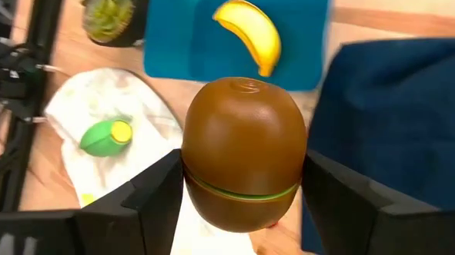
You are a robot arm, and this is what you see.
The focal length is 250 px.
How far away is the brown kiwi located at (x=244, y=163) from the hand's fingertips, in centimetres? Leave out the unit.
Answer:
2.5
